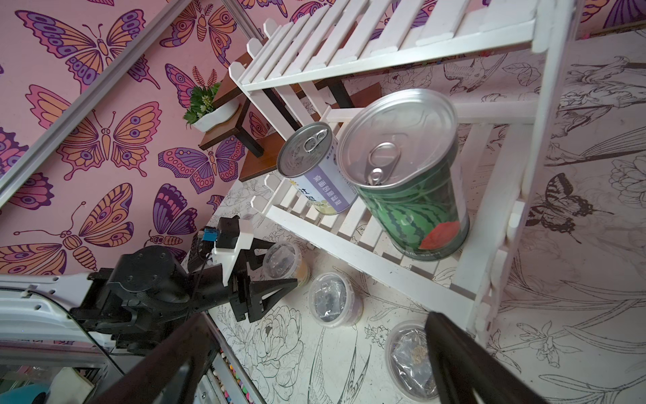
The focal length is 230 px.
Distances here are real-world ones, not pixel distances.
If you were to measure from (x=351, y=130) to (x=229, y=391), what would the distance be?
0.475 meters

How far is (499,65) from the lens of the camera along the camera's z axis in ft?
1.402

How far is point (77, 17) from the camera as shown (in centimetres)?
51.4

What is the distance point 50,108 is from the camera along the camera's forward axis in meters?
0.512

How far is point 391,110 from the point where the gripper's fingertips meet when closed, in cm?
13.5

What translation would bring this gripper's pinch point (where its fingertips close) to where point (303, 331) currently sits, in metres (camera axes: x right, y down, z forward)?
(-0.024, 0.159, 0.288)

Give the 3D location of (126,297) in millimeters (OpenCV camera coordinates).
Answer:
(-227, 110, 269)

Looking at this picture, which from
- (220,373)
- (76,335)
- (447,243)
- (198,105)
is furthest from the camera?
(198,105)

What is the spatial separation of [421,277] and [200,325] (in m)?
0.171

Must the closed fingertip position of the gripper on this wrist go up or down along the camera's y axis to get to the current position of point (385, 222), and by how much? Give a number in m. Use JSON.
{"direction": "up", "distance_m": 0.034}

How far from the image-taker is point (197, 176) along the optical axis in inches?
29.78

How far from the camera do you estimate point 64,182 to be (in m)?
0.548

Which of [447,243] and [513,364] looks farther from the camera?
[513,364]

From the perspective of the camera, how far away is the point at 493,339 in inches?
10.07

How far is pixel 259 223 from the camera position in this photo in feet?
1.938

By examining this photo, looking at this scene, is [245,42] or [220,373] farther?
[245,42]

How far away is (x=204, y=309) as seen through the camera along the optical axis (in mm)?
329

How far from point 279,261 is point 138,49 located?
62.5cm

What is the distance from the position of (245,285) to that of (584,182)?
0.463 m

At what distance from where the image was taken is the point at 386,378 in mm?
291

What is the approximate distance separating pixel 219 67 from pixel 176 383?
33.35 inches

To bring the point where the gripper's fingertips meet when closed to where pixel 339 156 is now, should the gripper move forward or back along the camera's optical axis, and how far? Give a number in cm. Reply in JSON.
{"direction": "forward", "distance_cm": 6.8}

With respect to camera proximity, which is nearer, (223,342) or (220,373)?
(220,373)

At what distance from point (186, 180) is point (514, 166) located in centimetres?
80.3

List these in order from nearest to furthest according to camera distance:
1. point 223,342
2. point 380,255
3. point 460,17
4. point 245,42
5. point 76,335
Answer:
point 460,17 < point 380,255 < point 76,335 < point 223,342 < point 245,42

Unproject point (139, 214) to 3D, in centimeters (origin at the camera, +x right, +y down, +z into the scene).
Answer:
(-52.1, 4.5, 66.5)

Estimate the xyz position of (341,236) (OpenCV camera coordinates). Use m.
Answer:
(0.029, 0.043, 0.274)
